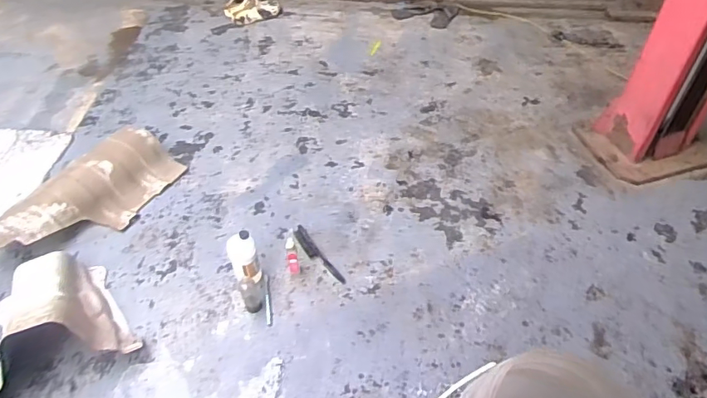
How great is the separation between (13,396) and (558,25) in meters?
2.653

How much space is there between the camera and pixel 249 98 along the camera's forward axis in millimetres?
2277

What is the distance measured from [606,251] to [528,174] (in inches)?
15.96

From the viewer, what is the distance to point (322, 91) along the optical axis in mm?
2303

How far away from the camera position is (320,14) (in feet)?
8.898

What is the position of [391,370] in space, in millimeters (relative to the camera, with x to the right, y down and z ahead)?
(108, 484, 1452)

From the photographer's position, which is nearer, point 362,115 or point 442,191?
point 442,191

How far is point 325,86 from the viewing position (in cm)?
232.4

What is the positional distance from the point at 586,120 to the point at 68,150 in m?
2.140

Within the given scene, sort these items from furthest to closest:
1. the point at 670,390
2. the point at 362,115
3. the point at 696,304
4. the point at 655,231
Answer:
the point at 362,115 → the point at 655,231 → the point at 696,304 → the point at 670,390

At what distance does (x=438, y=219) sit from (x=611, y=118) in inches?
30.92

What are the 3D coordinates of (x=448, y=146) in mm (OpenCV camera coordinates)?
(373, -205, 2036)

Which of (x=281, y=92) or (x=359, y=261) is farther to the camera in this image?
(x=281, y=92)

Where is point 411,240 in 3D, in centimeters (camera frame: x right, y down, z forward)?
(19.9, 14.2, 176.1)

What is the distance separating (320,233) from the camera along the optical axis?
1.786 m

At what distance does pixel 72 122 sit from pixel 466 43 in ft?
6.060

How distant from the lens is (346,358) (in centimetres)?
148.7

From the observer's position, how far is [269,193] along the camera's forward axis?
1.932 meters

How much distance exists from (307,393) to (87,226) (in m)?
0.987

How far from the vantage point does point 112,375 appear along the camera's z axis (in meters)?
1.468

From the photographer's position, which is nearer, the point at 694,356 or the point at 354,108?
the point at 694,356

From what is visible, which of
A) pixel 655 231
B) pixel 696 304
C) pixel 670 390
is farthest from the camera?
pixel 655 231

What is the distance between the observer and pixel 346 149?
2047 millimetres
